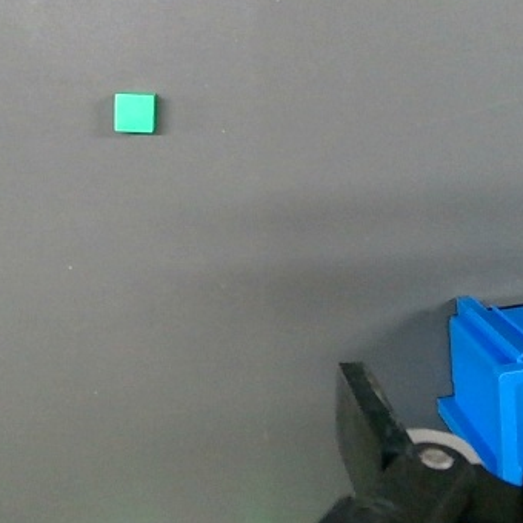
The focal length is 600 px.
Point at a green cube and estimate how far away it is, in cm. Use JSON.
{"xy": [133, 106], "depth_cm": 56.1}
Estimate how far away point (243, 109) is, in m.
0.59
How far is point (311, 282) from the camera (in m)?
0.62
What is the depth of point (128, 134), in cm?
59.4
